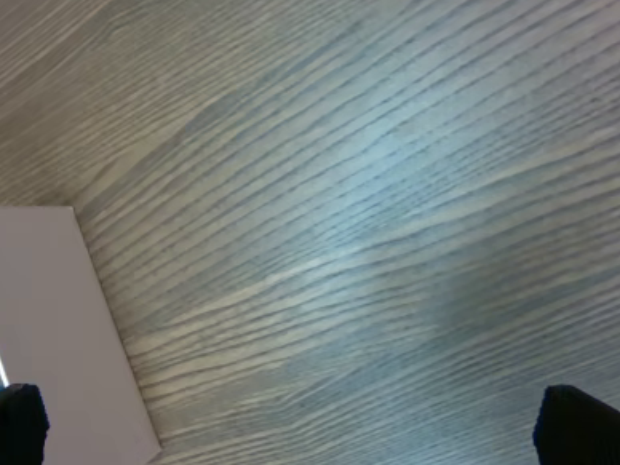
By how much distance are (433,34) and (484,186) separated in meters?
0.094

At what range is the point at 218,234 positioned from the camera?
0.341 metres

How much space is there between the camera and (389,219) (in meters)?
0.315

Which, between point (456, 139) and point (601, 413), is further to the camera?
point (456, 139)

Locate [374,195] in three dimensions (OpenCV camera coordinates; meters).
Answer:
(0.039, -0.022, 0.317)

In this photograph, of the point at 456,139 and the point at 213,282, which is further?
the point at 213,282

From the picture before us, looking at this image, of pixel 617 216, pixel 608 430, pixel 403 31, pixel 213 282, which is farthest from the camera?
pixel 213 282

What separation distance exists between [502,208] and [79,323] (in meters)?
0.269

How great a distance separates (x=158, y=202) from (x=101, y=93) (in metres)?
0.090

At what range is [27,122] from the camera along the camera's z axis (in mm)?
375

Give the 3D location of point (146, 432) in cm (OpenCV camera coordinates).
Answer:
(-11.1, 13.5, 34.7)

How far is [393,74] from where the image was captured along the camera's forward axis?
31.2cm

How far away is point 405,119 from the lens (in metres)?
0.311

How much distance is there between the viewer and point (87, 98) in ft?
1.188

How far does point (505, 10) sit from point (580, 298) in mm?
166

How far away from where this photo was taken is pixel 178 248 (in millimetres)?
349

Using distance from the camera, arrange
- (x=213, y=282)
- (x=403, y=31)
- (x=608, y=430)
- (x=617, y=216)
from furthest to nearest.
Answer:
(x=213, y=282)
(x=403, y=31)
(x=617, y=216)
(x=608, y=430)

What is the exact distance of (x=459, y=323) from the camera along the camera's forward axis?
30.8cm

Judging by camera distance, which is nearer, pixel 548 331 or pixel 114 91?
pixel 548 331

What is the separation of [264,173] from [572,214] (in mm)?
181

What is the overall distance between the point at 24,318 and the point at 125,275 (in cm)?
8.1

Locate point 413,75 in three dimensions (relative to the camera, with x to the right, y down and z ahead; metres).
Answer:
(0.061, -0.093, 0.309)

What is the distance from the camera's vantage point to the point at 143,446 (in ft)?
1.113
